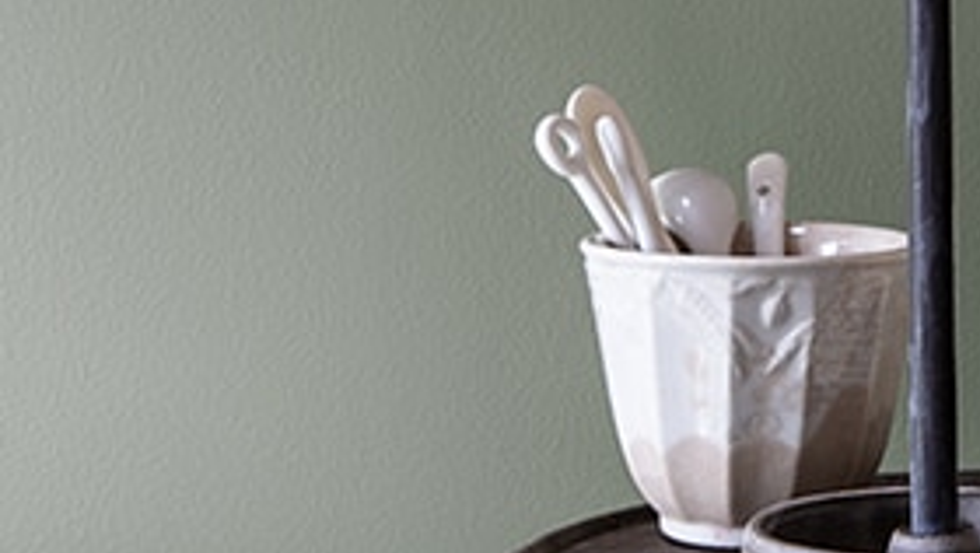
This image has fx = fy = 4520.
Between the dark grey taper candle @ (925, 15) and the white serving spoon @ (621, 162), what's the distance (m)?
0.18 metres
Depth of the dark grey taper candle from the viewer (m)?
1.14 metres
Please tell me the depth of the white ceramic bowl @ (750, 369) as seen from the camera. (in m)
1.28 metres
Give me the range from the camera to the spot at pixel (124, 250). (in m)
1.45 metres
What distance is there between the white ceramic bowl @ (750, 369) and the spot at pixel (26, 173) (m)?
0.29 metres
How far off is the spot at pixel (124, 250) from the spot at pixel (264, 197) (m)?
0.05 metres
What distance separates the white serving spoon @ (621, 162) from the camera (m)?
1.30 metres
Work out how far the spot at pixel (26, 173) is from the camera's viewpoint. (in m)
1.45 metres
